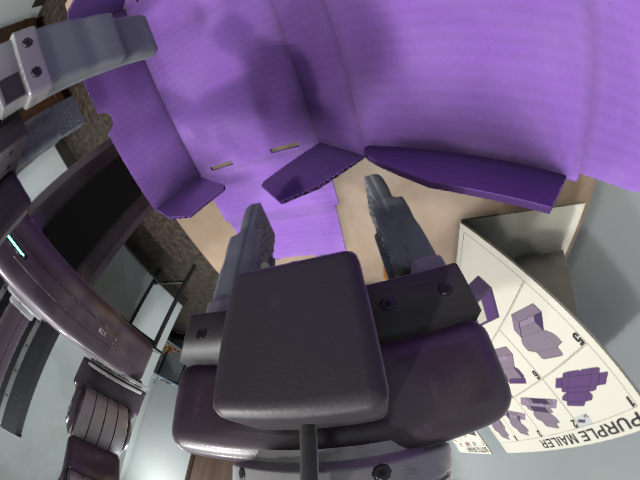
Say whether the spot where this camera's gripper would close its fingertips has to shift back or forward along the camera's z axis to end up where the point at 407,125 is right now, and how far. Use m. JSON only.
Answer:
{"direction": "back", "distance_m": 0.029}

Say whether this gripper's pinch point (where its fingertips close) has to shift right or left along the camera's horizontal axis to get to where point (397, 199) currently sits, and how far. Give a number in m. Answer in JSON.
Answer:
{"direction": "right", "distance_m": 0.040}

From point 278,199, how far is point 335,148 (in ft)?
0.206

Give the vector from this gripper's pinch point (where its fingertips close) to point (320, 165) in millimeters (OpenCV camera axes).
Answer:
(3, -33, 20)

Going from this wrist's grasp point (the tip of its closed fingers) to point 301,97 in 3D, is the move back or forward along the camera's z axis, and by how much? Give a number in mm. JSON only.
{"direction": "forward", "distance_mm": 26}

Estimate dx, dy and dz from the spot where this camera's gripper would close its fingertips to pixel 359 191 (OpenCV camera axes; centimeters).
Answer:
(4.1, -2.7, 8.6)

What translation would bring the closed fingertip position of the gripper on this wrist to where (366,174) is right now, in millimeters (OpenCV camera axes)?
(46, -41, 72)

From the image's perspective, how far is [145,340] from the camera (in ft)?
1.036

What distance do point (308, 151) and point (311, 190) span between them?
0.192 feet

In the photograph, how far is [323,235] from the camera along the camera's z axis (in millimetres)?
286

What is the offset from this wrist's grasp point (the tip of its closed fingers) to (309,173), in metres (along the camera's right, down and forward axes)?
(-0.005, -0.027, 0.019)

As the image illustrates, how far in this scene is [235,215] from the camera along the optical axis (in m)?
0.284

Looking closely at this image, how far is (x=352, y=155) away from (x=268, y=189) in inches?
2.66

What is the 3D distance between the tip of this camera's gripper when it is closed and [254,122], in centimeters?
11.1

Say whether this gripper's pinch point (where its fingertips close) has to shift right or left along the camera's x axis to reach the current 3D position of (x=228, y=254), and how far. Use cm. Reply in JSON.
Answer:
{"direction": "left", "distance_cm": 4.3}

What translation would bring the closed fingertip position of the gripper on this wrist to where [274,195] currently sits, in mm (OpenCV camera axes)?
(-30, -11, 18)

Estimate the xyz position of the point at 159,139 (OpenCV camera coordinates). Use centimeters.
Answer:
(-16.1, -10.1, 20.1)

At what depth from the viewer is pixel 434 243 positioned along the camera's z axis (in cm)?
27.5

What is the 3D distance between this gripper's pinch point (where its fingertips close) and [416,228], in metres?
0.073

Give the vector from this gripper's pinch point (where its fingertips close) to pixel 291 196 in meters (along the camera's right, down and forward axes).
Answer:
(-0.017, -0.008, 0.007)
